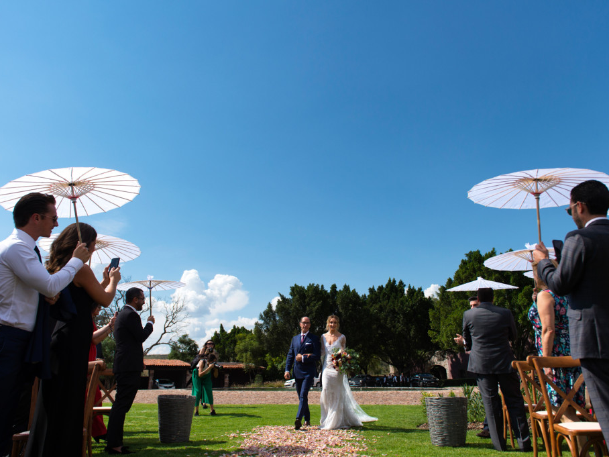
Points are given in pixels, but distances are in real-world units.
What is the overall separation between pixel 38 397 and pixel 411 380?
4574 centimetres

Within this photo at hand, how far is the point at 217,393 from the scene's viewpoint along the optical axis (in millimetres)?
19999

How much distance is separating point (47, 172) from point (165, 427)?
4012 mm

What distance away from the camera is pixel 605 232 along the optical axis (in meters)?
2.89

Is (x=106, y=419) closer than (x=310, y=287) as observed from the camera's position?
Yes

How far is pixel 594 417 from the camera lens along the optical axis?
3452 millimetres

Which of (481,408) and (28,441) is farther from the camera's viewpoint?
(481,408)

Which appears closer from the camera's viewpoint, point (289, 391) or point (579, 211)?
point (579, 211)

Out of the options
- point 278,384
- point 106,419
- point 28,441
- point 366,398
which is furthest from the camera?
point 278,384

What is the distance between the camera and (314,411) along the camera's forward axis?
13.1 metres

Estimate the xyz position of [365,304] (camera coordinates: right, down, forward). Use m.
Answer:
(7.51, 9.27, 53.19)

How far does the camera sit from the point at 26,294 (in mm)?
3064

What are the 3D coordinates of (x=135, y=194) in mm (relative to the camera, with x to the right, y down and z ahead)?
(-2462, -486, 6355)

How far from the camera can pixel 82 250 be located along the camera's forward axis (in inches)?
133

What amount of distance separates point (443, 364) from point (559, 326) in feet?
186

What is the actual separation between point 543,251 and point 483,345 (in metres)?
3.11

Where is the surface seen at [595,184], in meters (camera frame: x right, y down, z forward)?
(2.09, -0.32, 3.10)

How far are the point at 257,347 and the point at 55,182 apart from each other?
50.3 meters

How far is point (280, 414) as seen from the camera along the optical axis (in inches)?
465

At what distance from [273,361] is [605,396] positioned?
166 feet

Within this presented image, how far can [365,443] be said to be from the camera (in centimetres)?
635

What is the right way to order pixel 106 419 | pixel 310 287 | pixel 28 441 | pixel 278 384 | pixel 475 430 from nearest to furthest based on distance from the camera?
pixel 28 441
pixel 475 430
pixel 106 419
pixel 278 384
pixel 310 287

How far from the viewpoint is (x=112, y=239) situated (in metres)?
8.06
